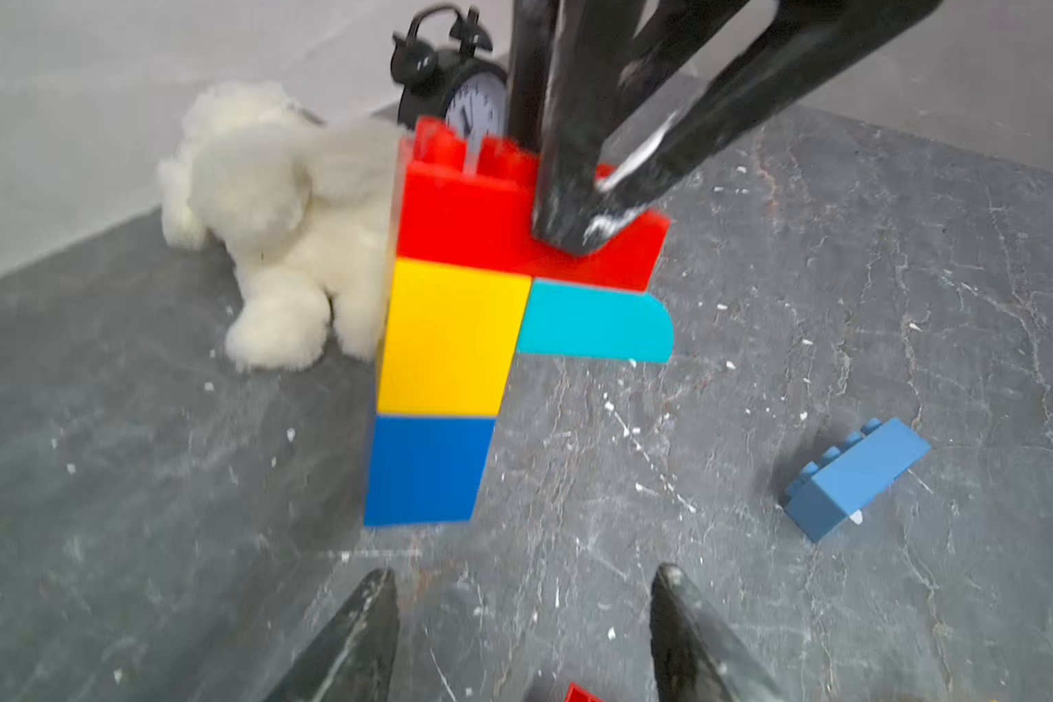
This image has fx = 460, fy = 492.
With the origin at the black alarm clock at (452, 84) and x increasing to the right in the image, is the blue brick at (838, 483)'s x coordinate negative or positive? positive
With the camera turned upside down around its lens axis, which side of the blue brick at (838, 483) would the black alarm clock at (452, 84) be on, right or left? right
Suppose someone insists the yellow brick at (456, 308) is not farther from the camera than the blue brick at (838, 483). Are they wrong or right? right
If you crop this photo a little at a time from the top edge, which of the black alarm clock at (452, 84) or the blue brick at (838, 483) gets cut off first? the black alarm clock
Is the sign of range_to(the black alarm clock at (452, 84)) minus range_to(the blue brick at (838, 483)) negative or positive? positive
